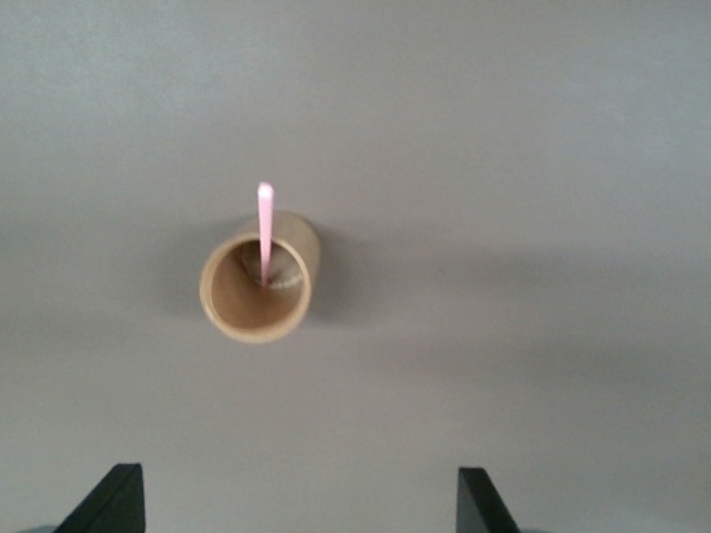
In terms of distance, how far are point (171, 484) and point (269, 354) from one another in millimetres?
200

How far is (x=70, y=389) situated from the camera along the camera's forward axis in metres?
0.554

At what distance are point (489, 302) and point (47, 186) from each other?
17.36 inches

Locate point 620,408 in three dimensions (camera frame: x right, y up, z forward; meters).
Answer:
(0.281, -0.151, 0.564)

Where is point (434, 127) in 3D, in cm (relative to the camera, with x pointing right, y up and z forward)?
(7.1, 12.5, 48.7)

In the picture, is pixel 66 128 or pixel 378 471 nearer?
pixel 66 128

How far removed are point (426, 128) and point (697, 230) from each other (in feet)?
0.914

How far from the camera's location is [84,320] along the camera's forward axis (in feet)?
1.751

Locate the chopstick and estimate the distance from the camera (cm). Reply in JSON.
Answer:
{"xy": [265, 225], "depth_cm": 35.8}

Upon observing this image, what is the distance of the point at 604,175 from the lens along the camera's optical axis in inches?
19.67

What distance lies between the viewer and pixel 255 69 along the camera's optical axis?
0.473m

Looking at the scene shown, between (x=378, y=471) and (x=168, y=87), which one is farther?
(x=378, y=471)

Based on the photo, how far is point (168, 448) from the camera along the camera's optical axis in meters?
0.574

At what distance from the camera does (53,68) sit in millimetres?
471

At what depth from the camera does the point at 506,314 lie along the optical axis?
0.535m

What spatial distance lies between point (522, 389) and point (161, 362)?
1.240 ft

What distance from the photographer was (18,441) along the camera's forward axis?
0.571 m

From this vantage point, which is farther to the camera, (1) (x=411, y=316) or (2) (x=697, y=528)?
(2) (x=697, y=528)

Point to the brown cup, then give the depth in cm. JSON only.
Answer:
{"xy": [259, 287], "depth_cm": 51.2}
